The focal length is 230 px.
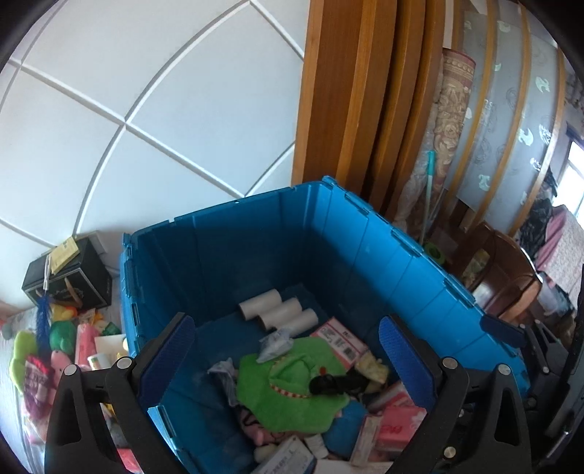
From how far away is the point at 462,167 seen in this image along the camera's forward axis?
3.006 ft

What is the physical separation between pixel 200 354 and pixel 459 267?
3.699ft

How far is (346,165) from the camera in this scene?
1.930 feet

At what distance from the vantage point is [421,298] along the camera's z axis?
306 mm

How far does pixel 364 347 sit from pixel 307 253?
0.849 feet

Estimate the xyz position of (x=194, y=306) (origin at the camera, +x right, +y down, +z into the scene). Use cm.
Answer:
(-20.4, 13.8, 44.2)

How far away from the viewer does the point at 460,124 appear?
673mm

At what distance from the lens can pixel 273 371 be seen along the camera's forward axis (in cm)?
34.4

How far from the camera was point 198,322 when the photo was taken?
0.474m

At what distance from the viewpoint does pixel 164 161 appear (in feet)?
1.553

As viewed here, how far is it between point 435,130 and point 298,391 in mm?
1061

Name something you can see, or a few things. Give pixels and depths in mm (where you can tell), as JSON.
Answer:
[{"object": "black box", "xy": [73, 279]}, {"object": "green plush", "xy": [288, 387], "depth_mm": 322}, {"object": "blue plastic crate", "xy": [402, 255], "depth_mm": 322}, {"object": "rolled rug", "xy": [449, 109], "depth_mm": 661}]

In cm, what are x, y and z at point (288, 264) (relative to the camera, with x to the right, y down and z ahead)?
(-0.1, 5.4, 53.6)

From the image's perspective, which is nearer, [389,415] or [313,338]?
[389,415]

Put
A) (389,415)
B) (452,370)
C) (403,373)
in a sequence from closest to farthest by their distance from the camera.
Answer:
(452,370) → (403,373) → (389,415)

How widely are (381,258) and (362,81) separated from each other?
0.426 meters

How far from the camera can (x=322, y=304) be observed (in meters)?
0.542
